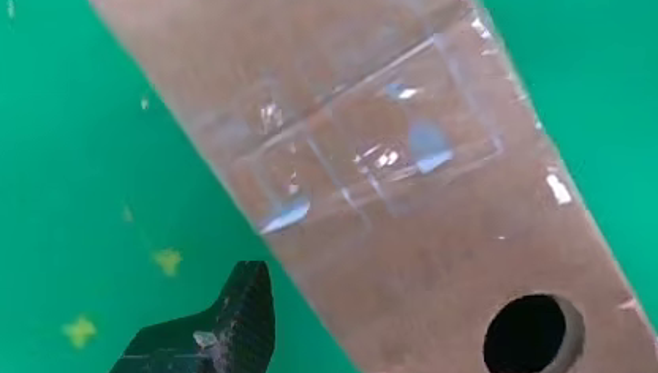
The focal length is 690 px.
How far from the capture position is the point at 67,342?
0.381 m

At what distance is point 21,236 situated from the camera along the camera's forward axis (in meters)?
0.367

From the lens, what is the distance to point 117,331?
381 millimetres

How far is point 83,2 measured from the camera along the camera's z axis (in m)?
0.342

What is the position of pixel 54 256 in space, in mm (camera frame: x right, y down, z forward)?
(-135, 36, 370)

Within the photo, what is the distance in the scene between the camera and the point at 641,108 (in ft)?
1.183

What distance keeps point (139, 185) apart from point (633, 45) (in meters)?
0.265

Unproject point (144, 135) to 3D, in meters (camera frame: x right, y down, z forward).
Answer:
(-0.087, -0.024, 0.357)

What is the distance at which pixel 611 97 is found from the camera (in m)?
0.359

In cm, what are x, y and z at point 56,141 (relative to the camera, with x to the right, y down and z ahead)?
(-12.7, -2.0, 35.6)

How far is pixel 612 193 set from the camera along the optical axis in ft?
1.217

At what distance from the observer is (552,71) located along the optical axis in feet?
1.164

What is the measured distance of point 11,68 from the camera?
0.348 metres
